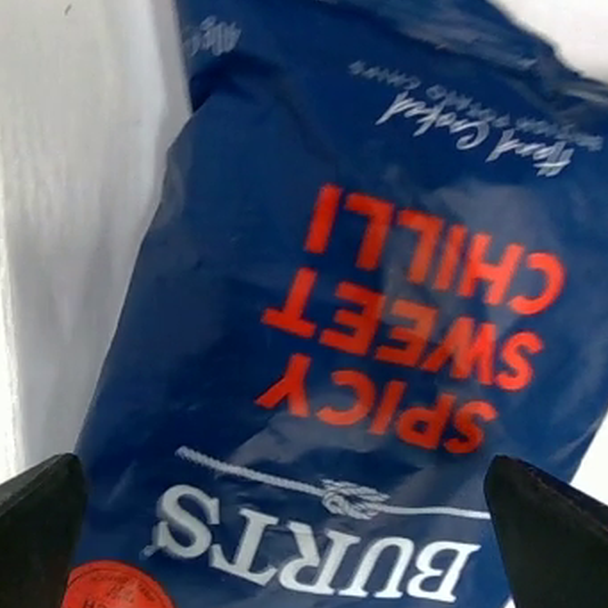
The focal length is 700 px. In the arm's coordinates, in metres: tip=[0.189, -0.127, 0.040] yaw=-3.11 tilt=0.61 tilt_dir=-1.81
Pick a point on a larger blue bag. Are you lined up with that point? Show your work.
Larger blue bag: at (421, 238)
Spot straight below the gripper: (289, 478)
Offset right in the image ≈ 0.025 m
Offset up in the image ≈ 0.051 m
Image right, in the arm's axes = (cos(yaw), sin(yaw)) = (cos(-3.11), sin(-3.11)) = (-1.000, -0.032)
Image up, in the arm's axes = (-sin(yaw), cos(yaw)) = (0.032, -1.000)
Move = offset right × image right + offset up × image up = 0.025 × (-1.000, -0.032) + 0.051 × (0.032, -1.000) = (-0.023, -0.052) m
New position = tip + move = (0.189, -0.127) + (-0.023, -0.052) = (0.166, -0.179) m
Distance to move = √((-0.023)² + (-0.052)²) = 0.057 m
Lined up (within 0.02 m)? 0.057 ≥ 0.02, so no
